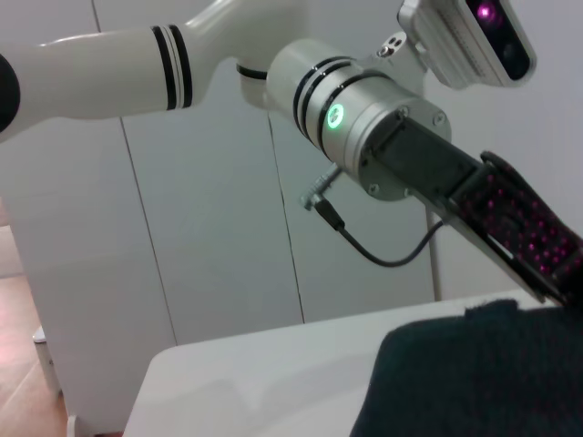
(1) What's the depth of the spot at (235, 204) in this frame?
Solution: 1.32 m
(2) Need depth of the spot at (355, 402) from the camera.
Solution: 0.54 m
(3) Tell me how far into the scene the spot at (155, 294) sits, measured from the camera.
Solution: 1.44 m
(4) Guess how far the spot at (417, 269) is from the lens.
Solution: 1.38 m
(5) How far is the spot at (94, 217) from where the picture was taken?
Solution: 1.36 m
(6) dist the spot at (155, 294) to the spot at (269, 277)?
Solution: 0.30 m
(7) What's the depth to the spot at (269, 277)?
Solution: 1.40 m
(8) What distance separates the spot at (284, 214) from the camera?
Solution: 1.33 m
